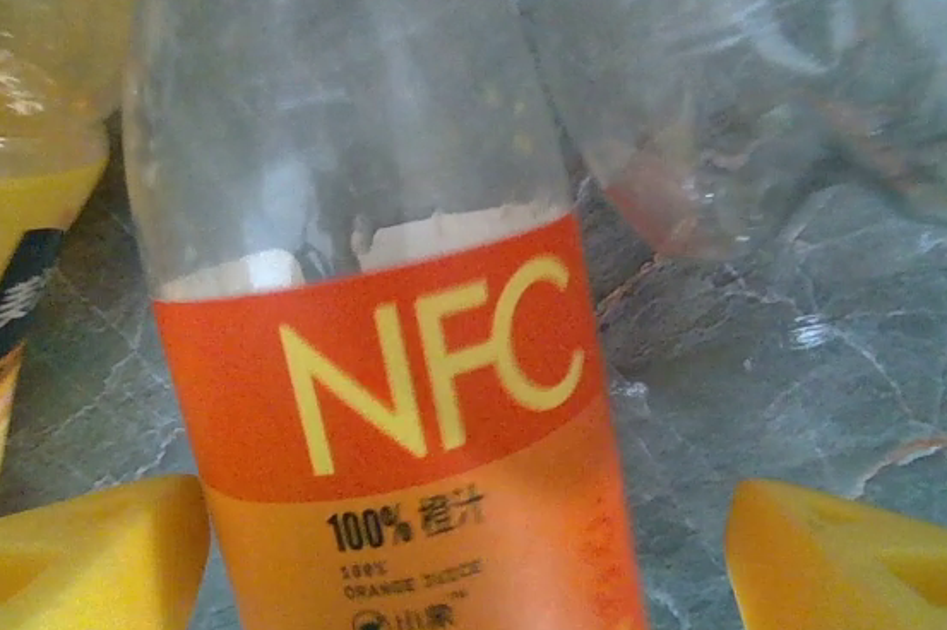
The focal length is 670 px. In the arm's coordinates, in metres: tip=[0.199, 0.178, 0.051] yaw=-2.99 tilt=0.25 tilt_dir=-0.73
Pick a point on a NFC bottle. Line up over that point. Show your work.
NFC bottle: pixel (410, 418)
Where the gripper would land: (468, 508)
Gap right in the picture: about -0.004 m
Gap up in the picture: about 0.022 m
Picture right, in the arm's axes = (cos(yaw), sin(yaw)) = (cos(-2.99), sin(-2.99)) = (-0.989, -0.151)
Picture up, in the arm's axes = (-sin(yaw), cos(yaw)) = (0.151, -0.989)
Move = gap right * picture right + gap up * picture up = -0.004 * (-0.989, -0.151) + 0.022 * (0.151, -0.989) = (0.007, -0.021) m
New position = tip + move = (0.199, 0.178) + (0.007, -0.021) = (0.206, 0.157) m
Distance to move = sqrt(0.007^2 + (-0.021)^2) = 0.022 m
Already lined up (within 0.02 m)? 0.022 >= 0.02, so no
